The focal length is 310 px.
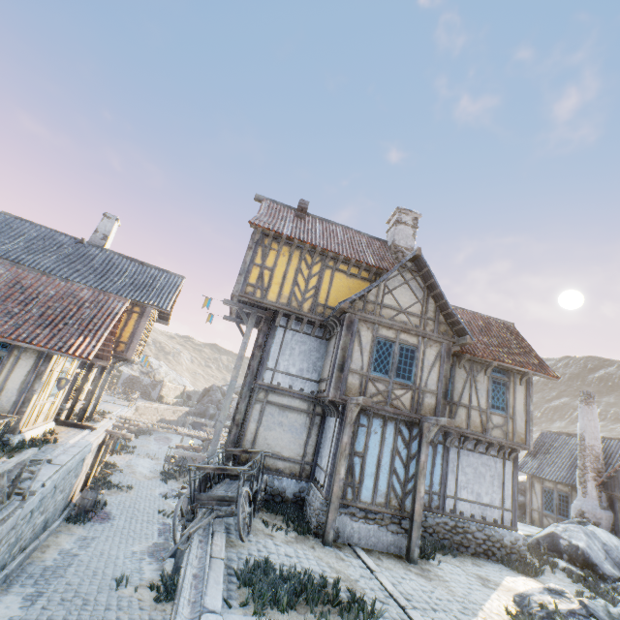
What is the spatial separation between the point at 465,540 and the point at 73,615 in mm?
11729

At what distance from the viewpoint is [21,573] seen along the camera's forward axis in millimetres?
8258

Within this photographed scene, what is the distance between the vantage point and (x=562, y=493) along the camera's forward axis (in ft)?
59.4

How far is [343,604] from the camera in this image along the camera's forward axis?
6.12 m

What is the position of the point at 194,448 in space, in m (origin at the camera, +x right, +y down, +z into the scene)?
(-6.87, 8.19, 18.39)

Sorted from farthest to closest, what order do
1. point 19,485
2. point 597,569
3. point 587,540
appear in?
1. point 587,540
2. point 597,569
3. point 19,485

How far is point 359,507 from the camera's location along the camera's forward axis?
957cm

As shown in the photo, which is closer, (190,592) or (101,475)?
(190,592)

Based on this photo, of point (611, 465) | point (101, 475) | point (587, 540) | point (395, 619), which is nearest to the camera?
point (395, 619)

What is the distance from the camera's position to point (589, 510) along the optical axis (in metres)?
15.4

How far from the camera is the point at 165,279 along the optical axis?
19.9 meters

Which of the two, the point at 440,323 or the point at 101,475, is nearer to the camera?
the point at 440,323

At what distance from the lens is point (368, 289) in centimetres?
1092

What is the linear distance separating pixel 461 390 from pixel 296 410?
6.58 m

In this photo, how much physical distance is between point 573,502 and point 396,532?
15.0 m

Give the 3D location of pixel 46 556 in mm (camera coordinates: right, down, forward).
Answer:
(-8153, 7642, 9609)

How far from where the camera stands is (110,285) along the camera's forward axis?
1744cm

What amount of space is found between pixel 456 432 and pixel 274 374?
7.37m

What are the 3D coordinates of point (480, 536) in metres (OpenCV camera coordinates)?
(6.18, 8.23, 11.27)

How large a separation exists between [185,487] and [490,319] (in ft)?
69.7

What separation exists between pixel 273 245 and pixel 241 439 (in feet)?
25.1

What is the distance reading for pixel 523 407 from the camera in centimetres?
1260
